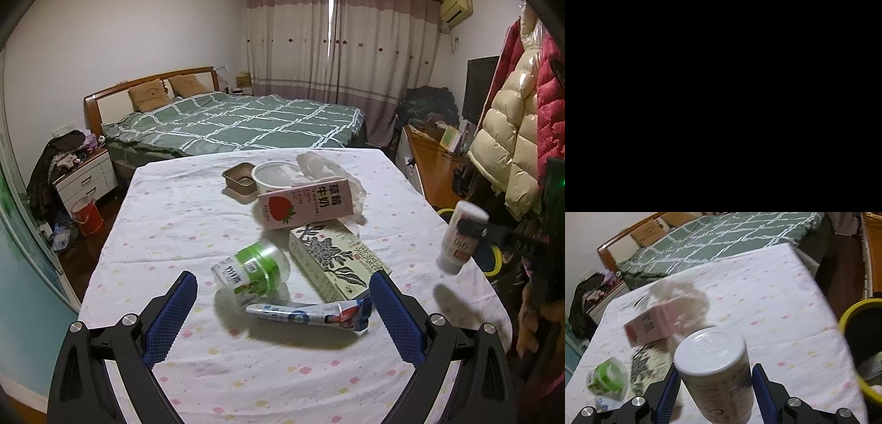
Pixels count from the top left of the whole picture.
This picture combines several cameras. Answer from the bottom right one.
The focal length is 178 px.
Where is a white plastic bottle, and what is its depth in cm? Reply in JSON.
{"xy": [717, 374], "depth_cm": 9.3}
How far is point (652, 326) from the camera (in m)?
0.260
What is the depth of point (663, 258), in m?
1.516
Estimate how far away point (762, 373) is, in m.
0.101
